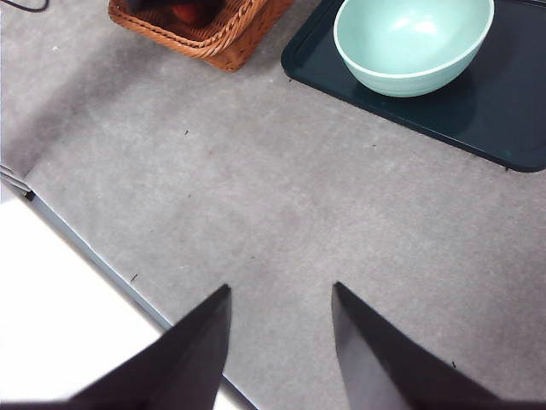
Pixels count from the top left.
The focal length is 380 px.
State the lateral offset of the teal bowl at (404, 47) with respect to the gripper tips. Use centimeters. My estimate is 12 cm right.
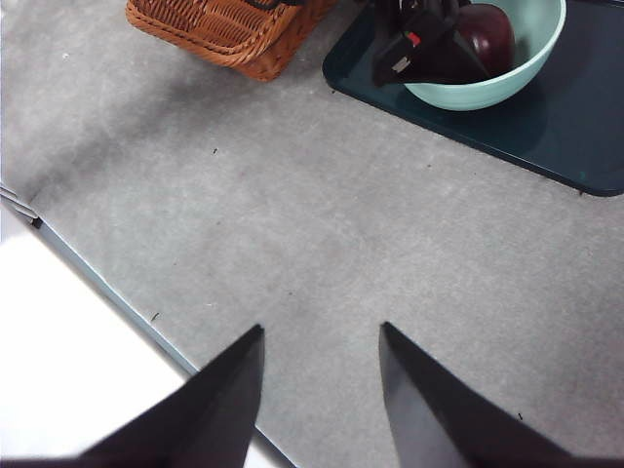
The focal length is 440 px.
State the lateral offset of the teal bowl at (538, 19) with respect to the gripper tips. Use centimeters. My estimate is 16 cm right.
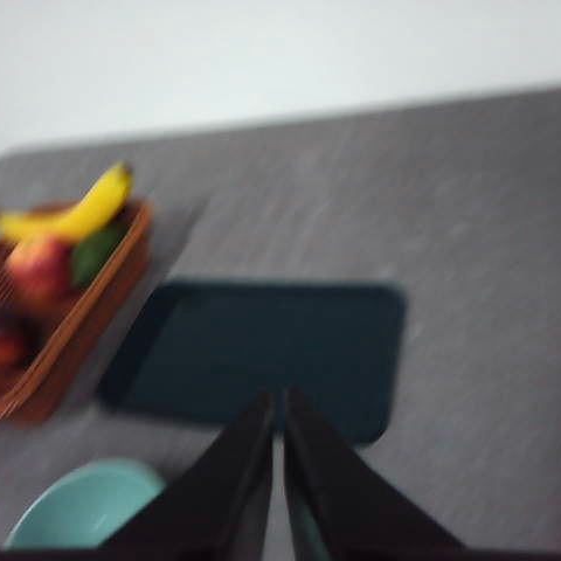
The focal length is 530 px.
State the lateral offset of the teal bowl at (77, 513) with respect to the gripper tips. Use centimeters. My estimate is 14 cm left.
